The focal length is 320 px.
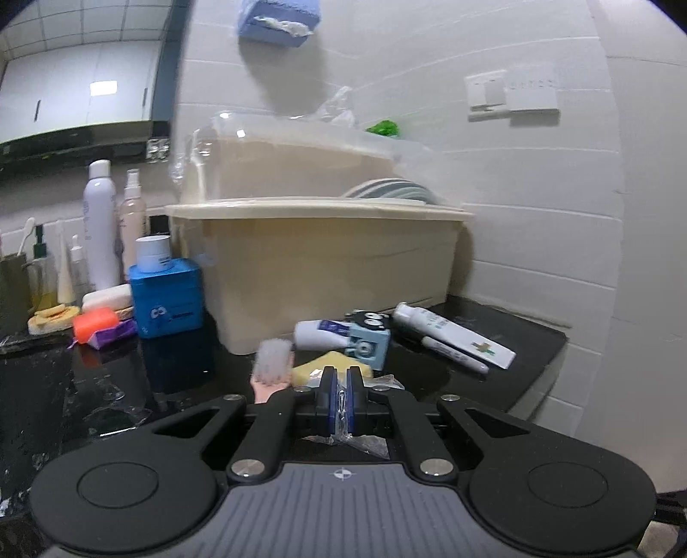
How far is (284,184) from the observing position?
0.353 metres

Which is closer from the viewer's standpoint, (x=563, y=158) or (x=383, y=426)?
(x=383, y=426)

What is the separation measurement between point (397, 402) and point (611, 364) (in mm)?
464

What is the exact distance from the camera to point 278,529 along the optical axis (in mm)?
43

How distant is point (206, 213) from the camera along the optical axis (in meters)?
0.247

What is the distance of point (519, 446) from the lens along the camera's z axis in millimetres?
63

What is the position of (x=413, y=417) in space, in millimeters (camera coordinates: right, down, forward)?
(19, 34, 84)

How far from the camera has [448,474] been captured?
57mm

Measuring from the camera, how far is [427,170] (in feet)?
1.868

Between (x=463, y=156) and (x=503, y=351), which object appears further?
(x=463, y=156)

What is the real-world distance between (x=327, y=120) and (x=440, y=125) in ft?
0.830

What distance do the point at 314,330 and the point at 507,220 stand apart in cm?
36.7

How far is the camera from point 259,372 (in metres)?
0.259

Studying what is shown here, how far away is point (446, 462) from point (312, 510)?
31mm

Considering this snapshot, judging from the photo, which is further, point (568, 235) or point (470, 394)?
point (568, 235)

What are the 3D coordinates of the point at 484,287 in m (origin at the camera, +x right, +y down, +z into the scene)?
(0.245, -0.018, 0.520)

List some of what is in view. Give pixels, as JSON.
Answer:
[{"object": "clear plastic packet", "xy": [365, 444]}]

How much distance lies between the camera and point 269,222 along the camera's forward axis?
11.12 inches
